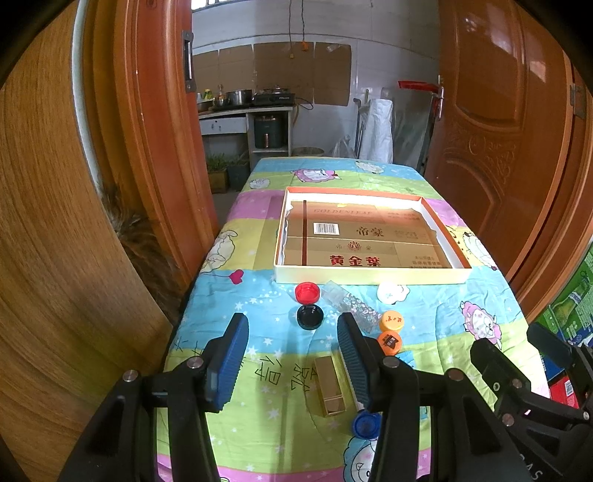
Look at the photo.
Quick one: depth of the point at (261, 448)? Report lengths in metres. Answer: roughly 0.151 metres
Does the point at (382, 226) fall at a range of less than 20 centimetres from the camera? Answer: no
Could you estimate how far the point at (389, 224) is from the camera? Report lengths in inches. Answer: roughly 15.4 inches
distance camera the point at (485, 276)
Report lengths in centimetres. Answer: roughly 30.0 centimetres
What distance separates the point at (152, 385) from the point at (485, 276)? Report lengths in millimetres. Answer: roughly 462 millimetres
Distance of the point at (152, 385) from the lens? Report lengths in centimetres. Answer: roughly 6.4 centimetres
